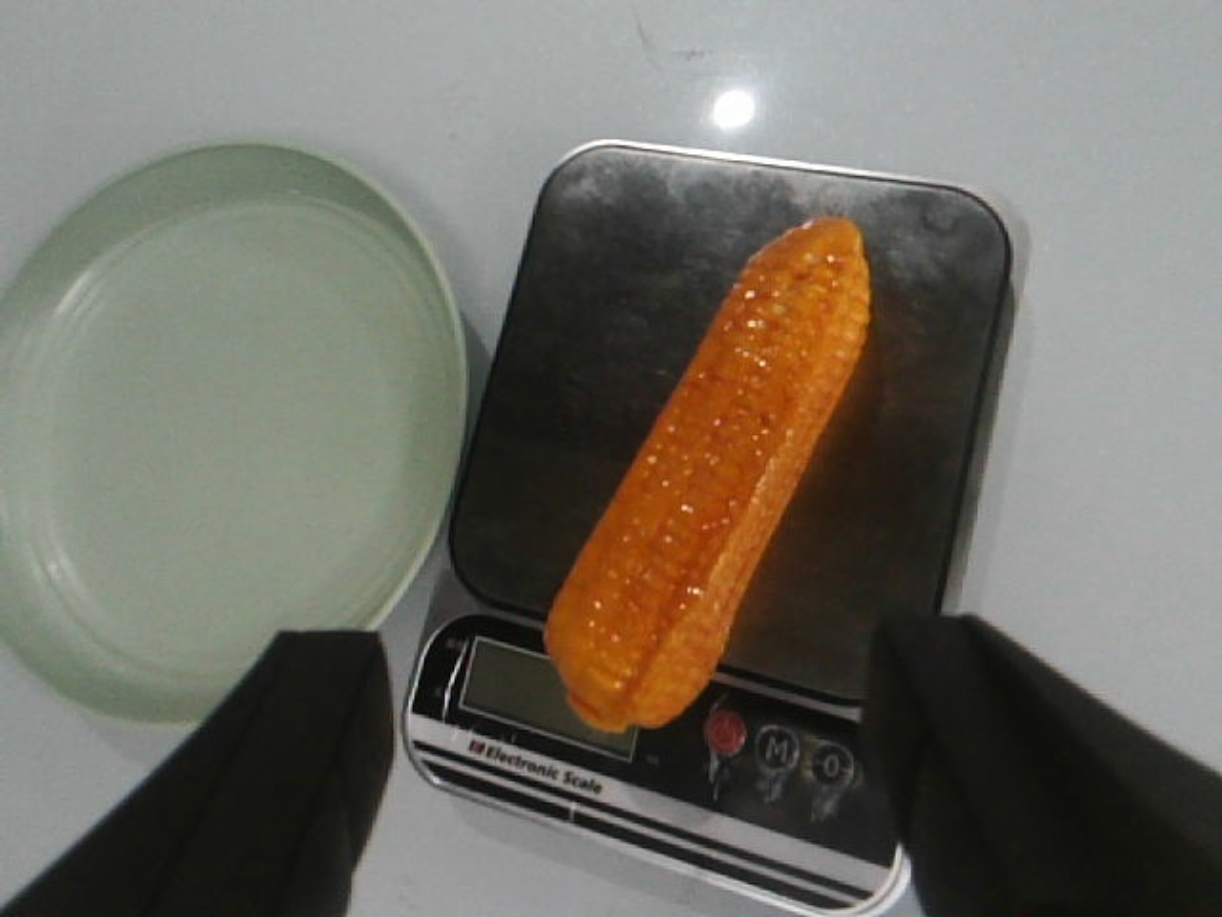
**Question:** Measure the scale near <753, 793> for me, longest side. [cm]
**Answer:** Around 20.0 centimetres, longest side.

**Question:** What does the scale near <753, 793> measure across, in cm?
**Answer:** Around 13.8 centimetres, I'd say.

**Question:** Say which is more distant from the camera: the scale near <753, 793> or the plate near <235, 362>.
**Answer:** The plate lies farther out.

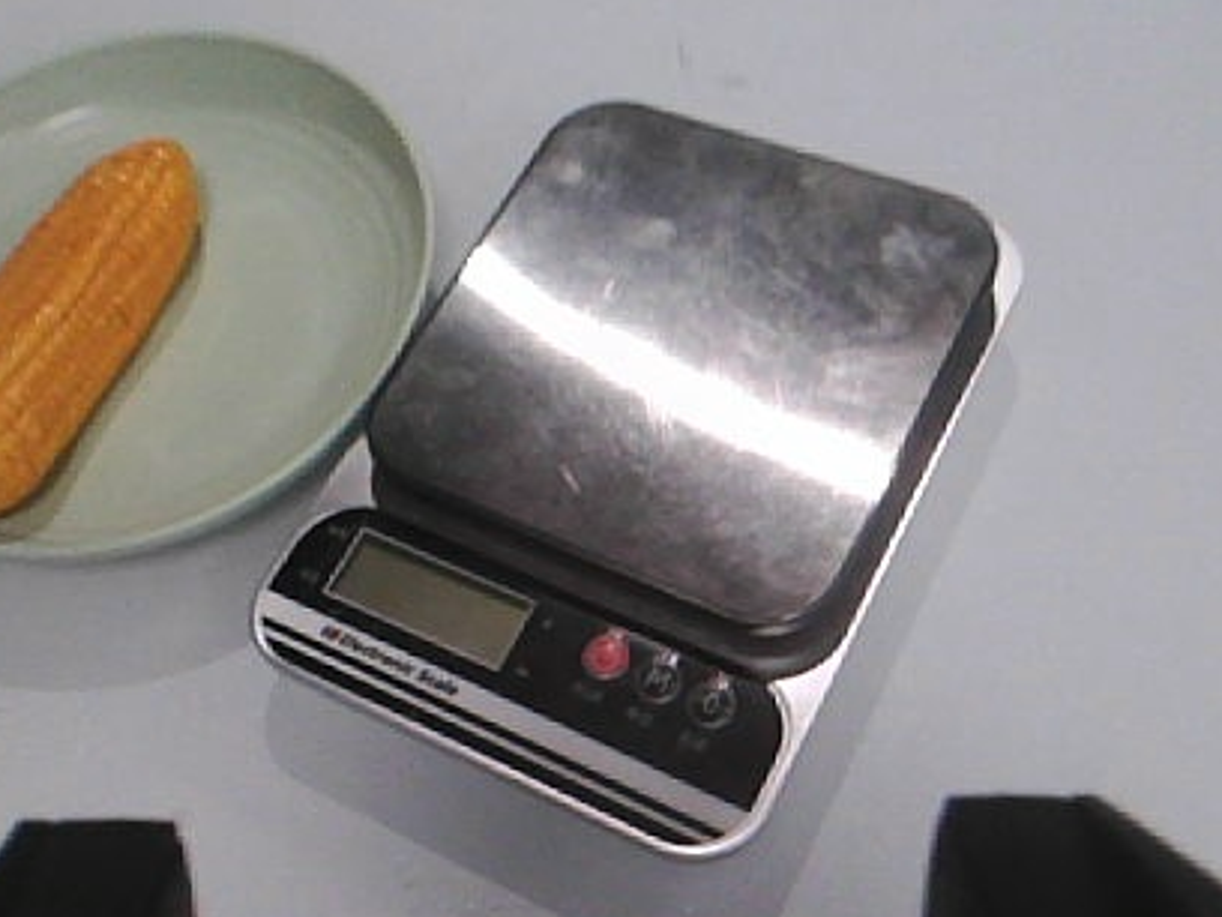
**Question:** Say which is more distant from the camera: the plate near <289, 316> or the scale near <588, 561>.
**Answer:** The plate lies farther out.

